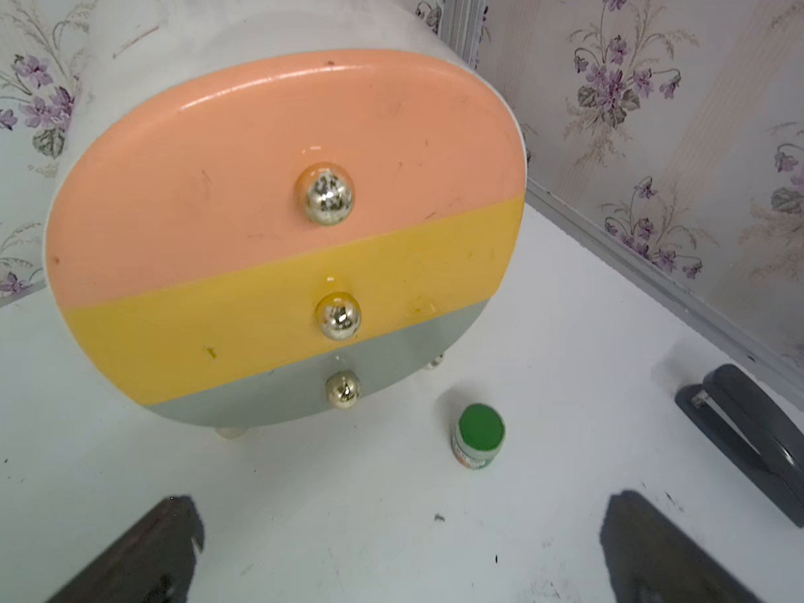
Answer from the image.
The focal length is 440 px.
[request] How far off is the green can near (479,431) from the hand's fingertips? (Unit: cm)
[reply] 22.1 cm.
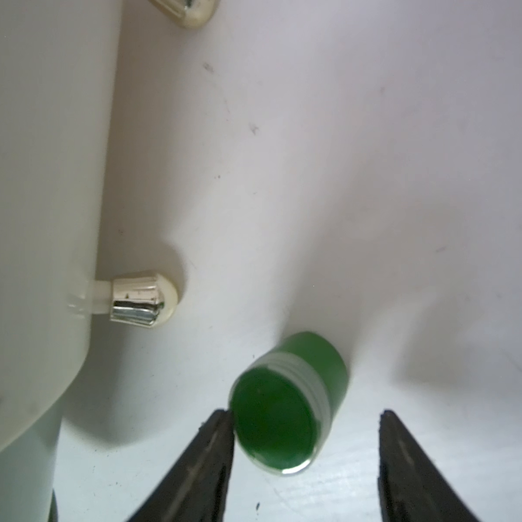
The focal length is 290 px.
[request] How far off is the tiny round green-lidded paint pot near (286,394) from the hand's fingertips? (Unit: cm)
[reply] 1.5 cm.
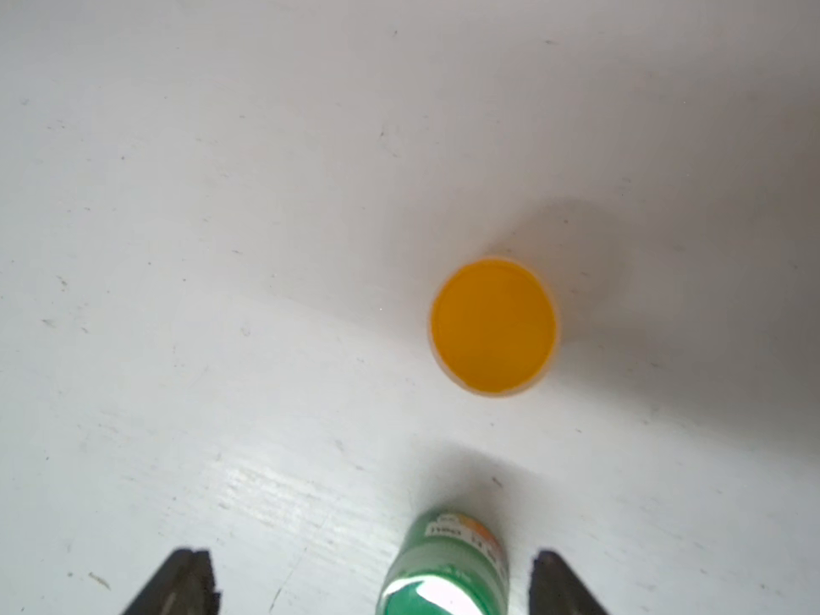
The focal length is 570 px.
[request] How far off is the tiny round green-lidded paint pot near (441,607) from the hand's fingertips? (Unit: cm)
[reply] 6.1 cm.
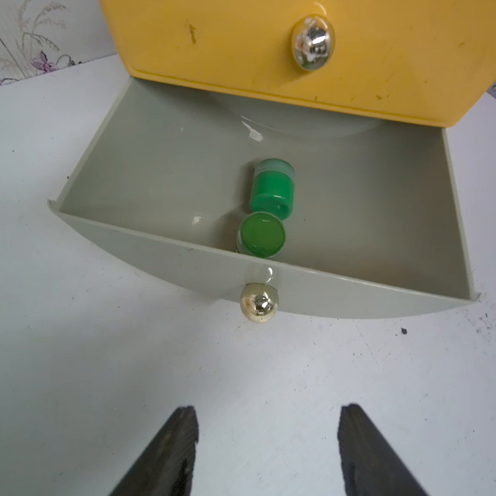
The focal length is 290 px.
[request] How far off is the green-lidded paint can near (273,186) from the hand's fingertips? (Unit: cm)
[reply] 16.8 cm.
